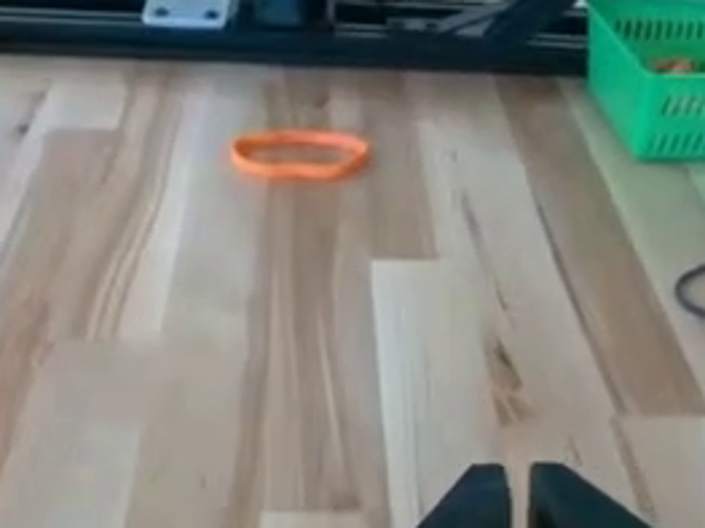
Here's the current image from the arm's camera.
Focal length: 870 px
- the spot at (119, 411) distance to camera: 328mm
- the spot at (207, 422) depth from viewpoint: 324mm
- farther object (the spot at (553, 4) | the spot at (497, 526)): the spot at (553, 4)
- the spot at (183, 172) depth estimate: 462mm
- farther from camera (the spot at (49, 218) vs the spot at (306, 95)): the spot at (306, 95)
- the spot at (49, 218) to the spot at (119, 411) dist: 135mm
